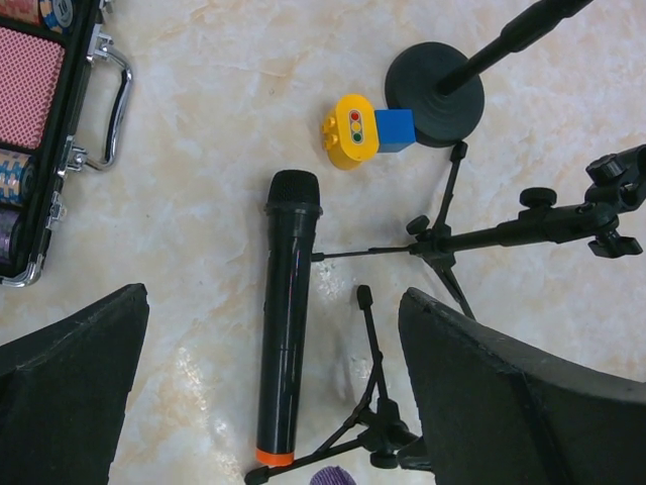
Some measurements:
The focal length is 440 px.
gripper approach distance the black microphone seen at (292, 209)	6.7 in
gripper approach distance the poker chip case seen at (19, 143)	7.5 in
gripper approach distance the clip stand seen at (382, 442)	0.6 in
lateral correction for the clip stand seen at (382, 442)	Right
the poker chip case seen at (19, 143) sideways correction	7.6 in left
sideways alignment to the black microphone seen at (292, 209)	0.7 in right
